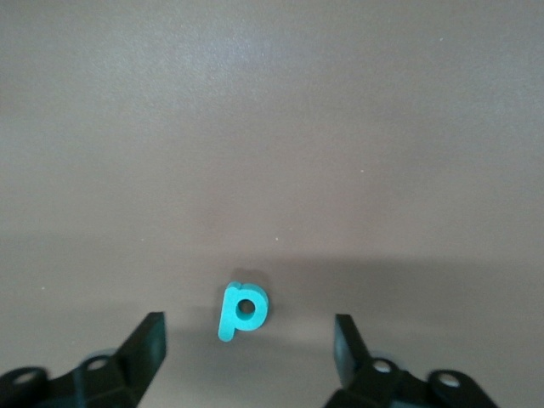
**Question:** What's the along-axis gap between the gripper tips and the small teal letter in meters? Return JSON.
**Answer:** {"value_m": 0.014}

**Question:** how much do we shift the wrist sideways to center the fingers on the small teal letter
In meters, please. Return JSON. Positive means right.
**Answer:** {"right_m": -0.011}

